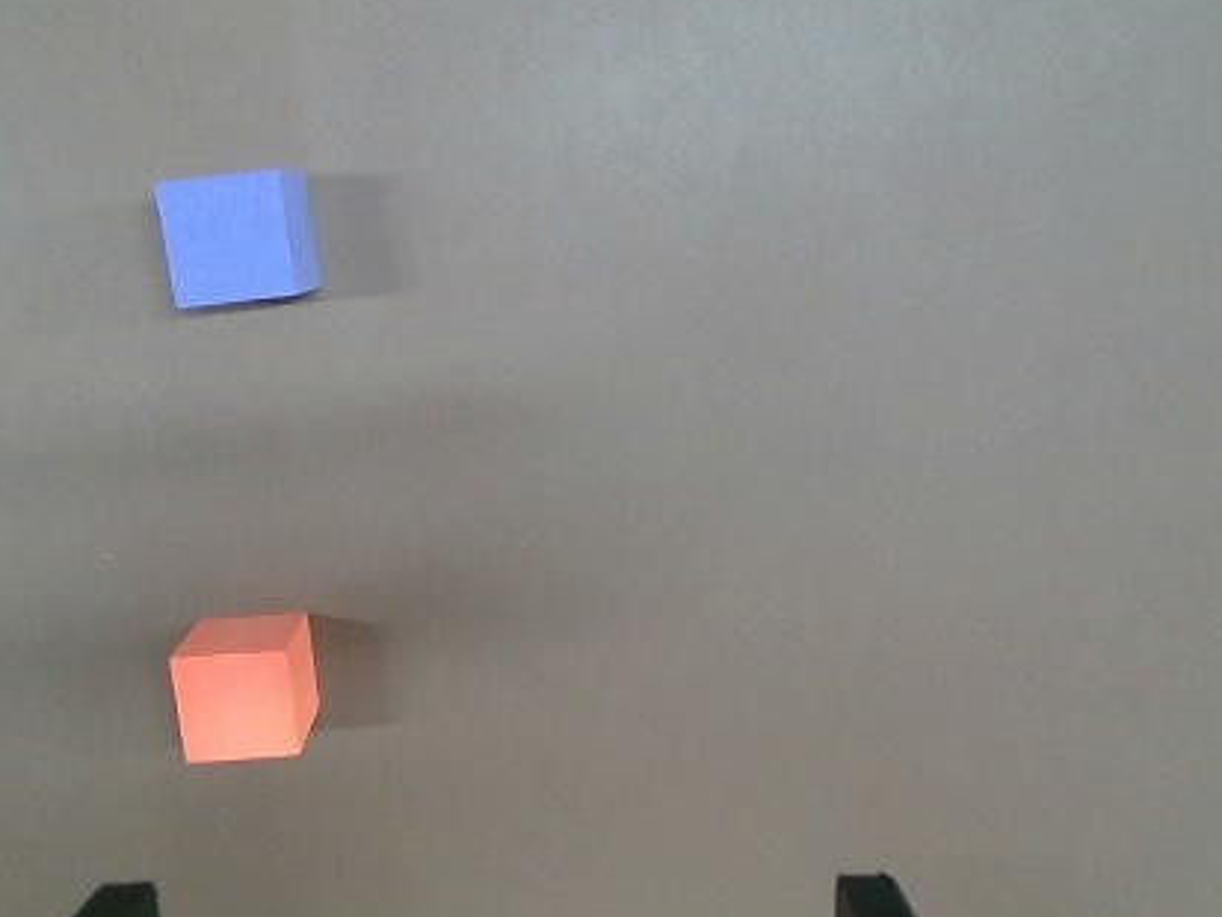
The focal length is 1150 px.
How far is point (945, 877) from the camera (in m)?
0.700
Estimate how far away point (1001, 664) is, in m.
0.666
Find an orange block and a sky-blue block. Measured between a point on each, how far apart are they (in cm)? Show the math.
Orange block: at (244, 670), depth ≈ 59.8 cm
Sky-blue block: at (244, 241), depth ≈ 54.4 cm
Offset in the image plane ≈ 21.4 cm
Depth offset = 59.8 - 54.4 = 5.4 cm
Straight-line distance = √(offset in the image plane² + depth offset²) = √(21.4² + 5.4²) = 22.1 cm
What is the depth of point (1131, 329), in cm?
61.9
